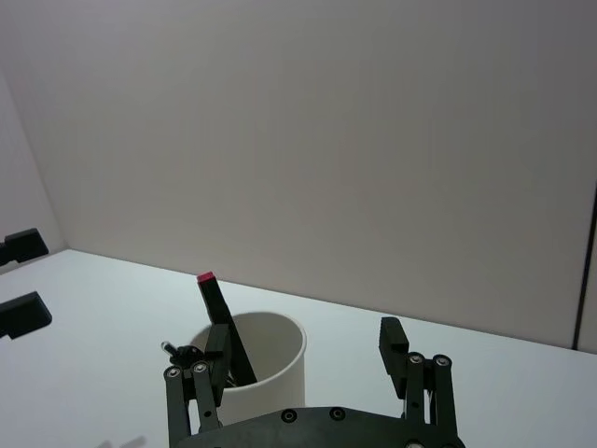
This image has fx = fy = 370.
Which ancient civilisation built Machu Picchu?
The Inca
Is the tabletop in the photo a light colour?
Yes, it's white.
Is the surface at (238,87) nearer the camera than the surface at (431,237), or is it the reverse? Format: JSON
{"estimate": "surface at (431,237)"}
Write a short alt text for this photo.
Robot gripper near a white cup with a black marker
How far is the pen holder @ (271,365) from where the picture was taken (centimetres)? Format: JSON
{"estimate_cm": 29.9}
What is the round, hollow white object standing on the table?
A cup or pen holder
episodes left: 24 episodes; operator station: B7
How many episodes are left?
24 episodes
